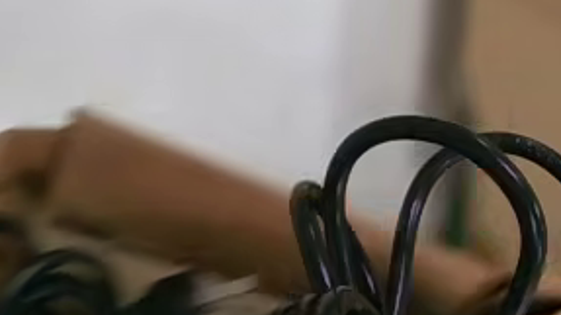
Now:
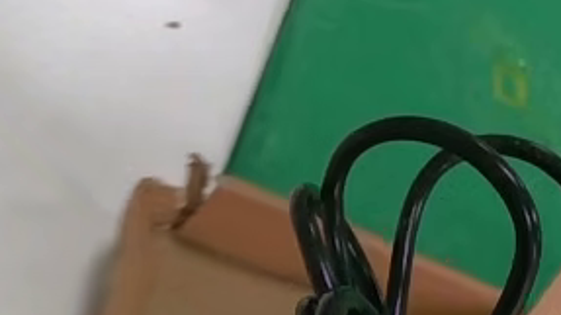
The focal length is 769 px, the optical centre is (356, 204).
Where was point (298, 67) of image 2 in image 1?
out of view
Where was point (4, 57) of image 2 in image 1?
out of view
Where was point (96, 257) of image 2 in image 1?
out of view
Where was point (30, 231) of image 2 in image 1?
out of view
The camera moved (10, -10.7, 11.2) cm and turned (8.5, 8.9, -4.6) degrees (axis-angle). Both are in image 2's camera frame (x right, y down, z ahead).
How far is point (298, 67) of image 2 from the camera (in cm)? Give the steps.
Same point in image 1: out of view, so can't triangulate
Estimated depth ≈ 46.4 cm
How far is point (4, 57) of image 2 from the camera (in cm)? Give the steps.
Same point in image 1: out of view, so can't triangulate
Estimated depth ≈ 37.2 cm
